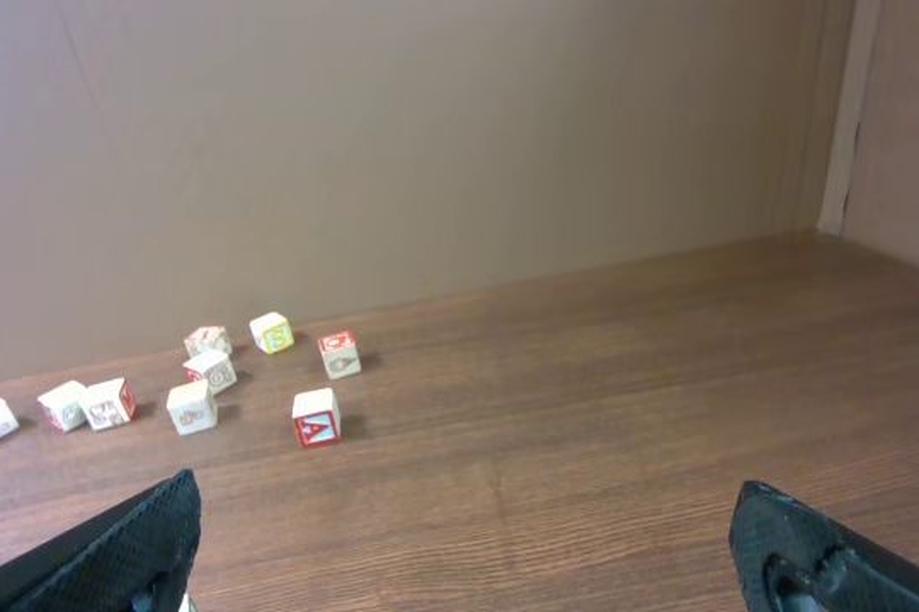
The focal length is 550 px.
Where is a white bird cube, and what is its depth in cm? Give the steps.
Position in the image: (193, 405)
Endpoints: (185, 384), (199, 431)
Span in pixels = √((199 - 185)² + (431 - 384)²) = 49 px
True span ≈ 4.1 cm
Depth = focal length × true span / span in pixels = 550 × 4.1 / 49 = 46.0 cm
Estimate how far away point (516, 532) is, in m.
0.321
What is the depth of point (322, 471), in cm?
39.1
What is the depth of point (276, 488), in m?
0.383
